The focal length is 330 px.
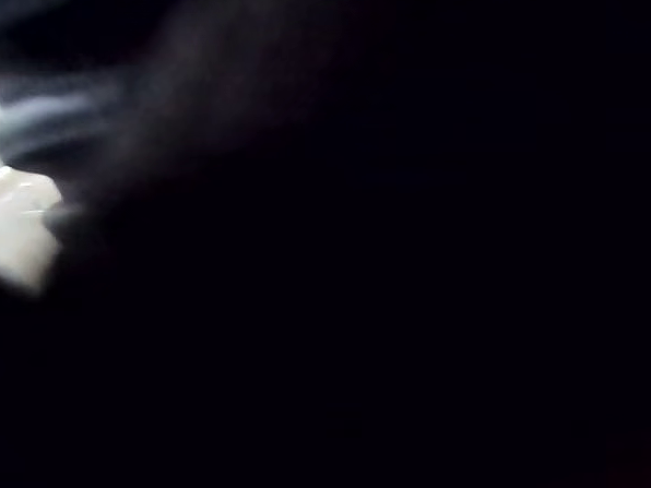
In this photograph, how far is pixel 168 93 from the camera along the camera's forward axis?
0.204 ft

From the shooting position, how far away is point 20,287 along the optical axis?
6.1cm

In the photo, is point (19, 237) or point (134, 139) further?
point (19, 237)

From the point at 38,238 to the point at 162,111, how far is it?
3.5cm

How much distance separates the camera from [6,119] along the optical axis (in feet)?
0.213

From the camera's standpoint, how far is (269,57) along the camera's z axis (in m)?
0.062

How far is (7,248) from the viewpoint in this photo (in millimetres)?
79

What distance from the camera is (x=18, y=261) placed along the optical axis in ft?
0.227

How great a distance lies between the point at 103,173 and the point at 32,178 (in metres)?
0.054

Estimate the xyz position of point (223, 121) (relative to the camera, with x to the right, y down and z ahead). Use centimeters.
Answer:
(-2.2, -2.6, 7.1)

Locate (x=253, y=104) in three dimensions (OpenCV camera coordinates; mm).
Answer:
(-15, -29, 69)

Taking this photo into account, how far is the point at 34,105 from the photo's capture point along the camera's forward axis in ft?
0.207

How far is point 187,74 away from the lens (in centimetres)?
6.3

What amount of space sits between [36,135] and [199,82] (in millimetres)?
33

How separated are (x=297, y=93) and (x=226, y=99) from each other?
1.5 centimetres

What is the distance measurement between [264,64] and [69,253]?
0.051 meters

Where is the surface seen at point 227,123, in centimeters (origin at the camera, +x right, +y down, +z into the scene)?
(-2.1, -2.5, 7.1)

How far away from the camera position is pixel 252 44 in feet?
0.174

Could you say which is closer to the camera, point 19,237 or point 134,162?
point 134,162
